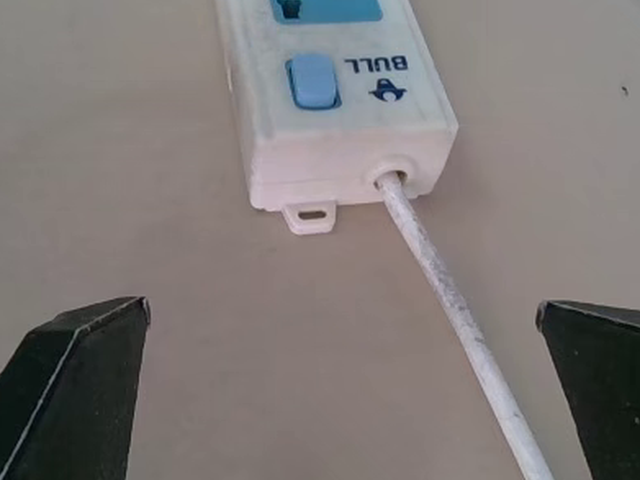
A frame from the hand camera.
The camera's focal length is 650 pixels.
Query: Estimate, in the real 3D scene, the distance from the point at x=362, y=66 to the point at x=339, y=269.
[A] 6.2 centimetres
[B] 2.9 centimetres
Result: A
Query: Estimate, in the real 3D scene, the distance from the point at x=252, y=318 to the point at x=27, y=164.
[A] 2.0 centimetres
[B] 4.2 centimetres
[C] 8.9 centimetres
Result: C
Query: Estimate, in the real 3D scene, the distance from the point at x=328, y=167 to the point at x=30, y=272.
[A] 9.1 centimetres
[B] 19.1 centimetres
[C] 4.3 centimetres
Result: A
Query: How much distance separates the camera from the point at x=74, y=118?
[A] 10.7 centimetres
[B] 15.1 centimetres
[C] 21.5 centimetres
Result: C
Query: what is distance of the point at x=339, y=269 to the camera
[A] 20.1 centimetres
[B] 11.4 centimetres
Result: A
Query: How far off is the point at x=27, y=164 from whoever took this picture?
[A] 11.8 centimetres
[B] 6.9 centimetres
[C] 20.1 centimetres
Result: C
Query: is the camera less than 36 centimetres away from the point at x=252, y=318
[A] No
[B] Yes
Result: B
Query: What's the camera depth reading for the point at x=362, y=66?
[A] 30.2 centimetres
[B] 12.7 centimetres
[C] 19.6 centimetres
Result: C
